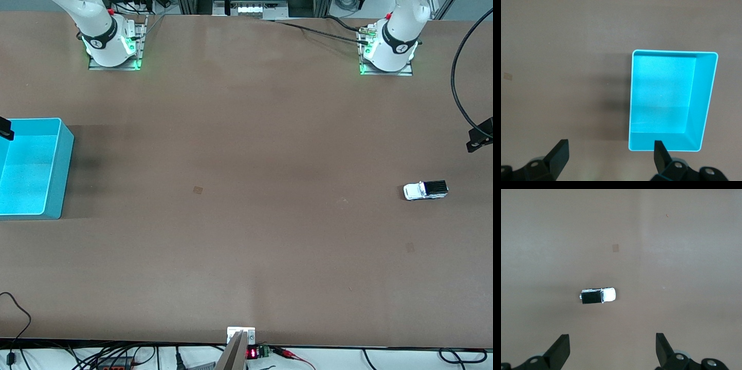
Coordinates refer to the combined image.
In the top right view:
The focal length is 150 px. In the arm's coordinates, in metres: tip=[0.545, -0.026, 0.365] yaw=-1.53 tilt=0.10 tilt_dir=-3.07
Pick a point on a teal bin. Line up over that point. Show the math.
Teal bin: pixel (700, 113)
Spot straight below the gripper: (618, 85)
Error right in the image ≈ 0.270 m
Error up in the image ≈ -0.084 m
Image right, in the arm's axes = (cos(yaw), sin(yaw)) = (cos(-1.53), sin(-1.53)) = (0.041, -0.999)
Image up, in the arm's axes = (-sin(yaw), cos(yaw)) = (0.999, 0.041)
Move = error right × image right + error up × image up = 0.270 × (0.041, -0.999) + (-0.084) × (0.999, 0.041) = (-0.073, -0.273) m
Target = tip + move = (0.545, -0.026) + (-0.073, -0.273) = (0.472, -0.299) m
Length of the move = √((-0.073)² + (-0.273)²) = 0.283 m
Already lined up (within 0.02 m)? 0.283 ≥ 0.02, so no
